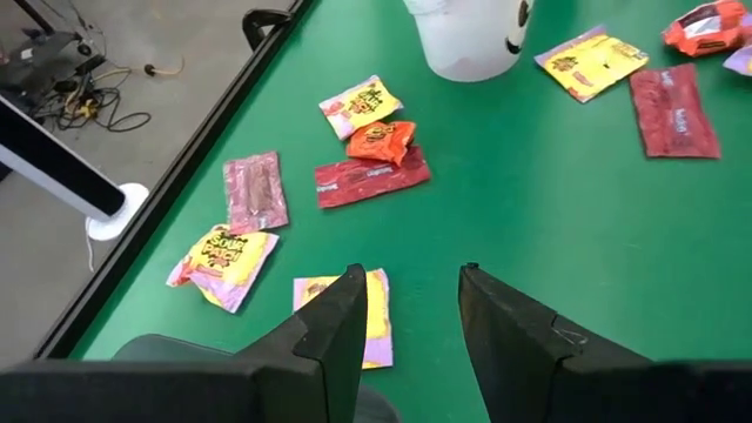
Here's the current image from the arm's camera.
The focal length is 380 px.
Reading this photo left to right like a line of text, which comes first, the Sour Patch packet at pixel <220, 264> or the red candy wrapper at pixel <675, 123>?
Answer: the Sour Patch packet
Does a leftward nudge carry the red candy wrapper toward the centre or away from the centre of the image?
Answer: toward the centre
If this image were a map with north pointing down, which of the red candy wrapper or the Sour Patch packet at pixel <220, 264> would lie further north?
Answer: the Sour Patch packet
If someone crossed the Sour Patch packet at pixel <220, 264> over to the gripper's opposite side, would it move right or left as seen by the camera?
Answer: right
